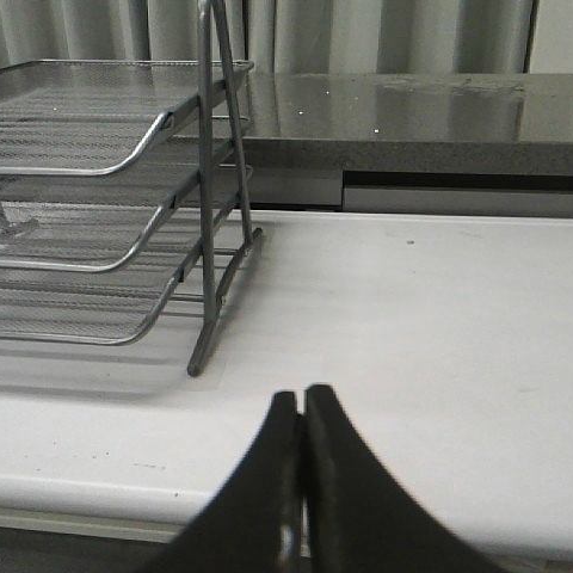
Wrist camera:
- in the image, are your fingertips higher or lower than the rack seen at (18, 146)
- Lower
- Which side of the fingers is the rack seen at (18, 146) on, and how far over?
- Left: 21.7 cm
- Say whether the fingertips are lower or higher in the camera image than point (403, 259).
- Lower
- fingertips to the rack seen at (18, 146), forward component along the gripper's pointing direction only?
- 35.5 cm
